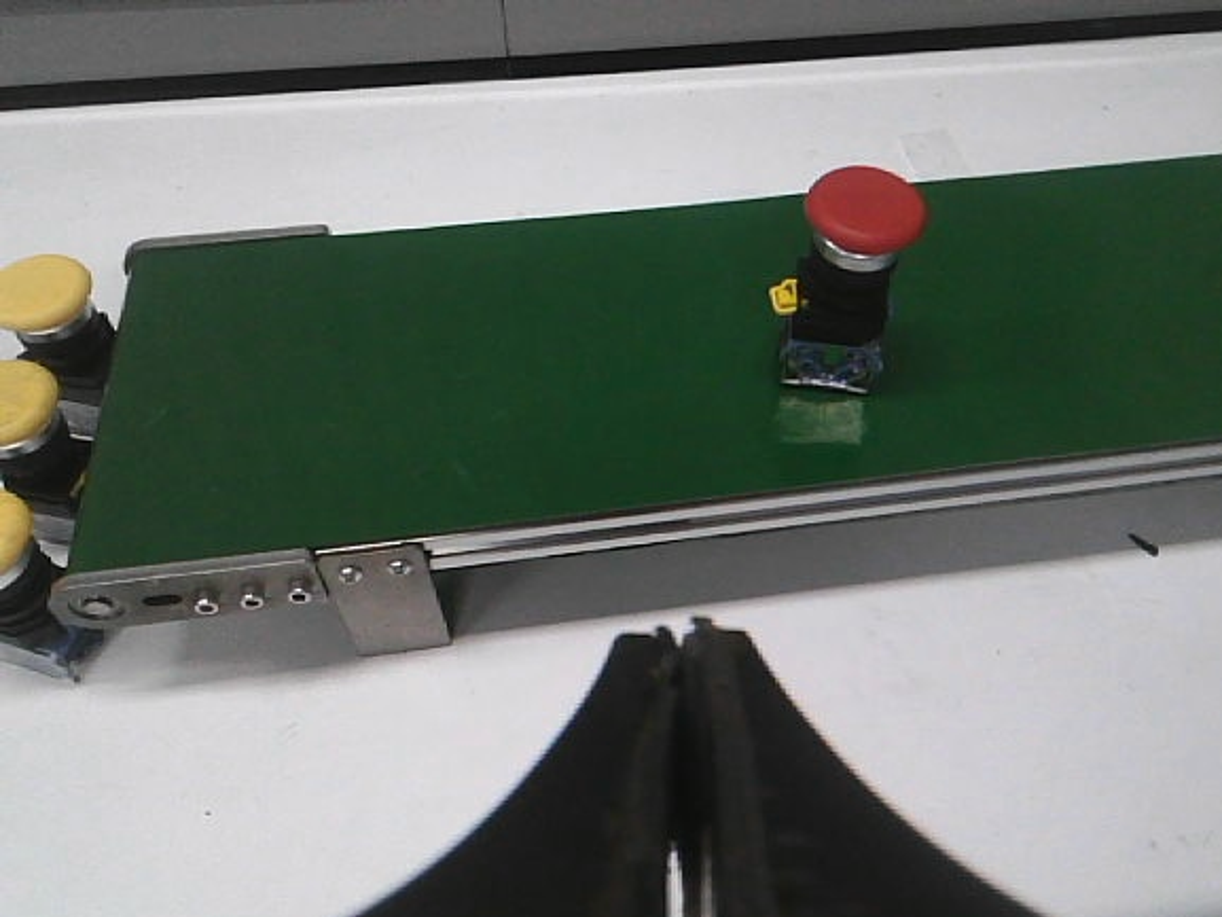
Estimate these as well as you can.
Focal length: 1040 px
### To crop this photo so the yellow button at (45, 286) is cut out but the red button at (863, 210) stays in, which side should be trimmed: left or right?
Left

### If I want to set a napkin beside the yellow button at (45, 286) on the side facing the red button at (863, 210), which side of the yellow button at (45, 286) is that in the image, right or left?
Right

